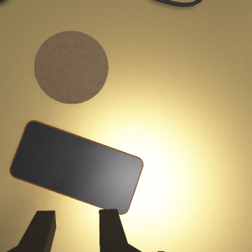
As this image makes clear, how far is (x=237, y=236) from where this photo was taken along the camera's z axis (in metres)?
0.35

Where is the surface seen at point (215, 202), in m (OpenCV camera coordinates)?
(0.116, 0.101, 0.352)

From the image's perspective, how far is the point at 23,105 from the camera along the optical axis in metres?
0.32

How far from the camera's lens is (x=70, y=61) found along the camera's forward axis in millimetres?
329

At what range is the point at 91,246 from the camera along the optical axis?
322 mm

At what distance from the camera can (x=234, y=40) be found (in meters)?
0.37

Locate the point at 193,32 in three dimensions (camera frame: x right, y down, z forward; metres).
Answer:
(0.091, -0.128, 0.363)

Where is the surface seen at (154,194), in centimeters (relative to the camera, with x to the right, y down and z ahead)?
(3.6, 8.9, 33.9)

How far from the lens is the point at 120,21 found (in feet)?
1.14

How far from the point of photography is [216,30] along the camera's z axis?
14.49 inches

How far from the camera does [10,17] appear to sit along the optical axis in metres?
0.32

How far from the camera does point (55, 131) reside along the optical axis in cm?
31.5
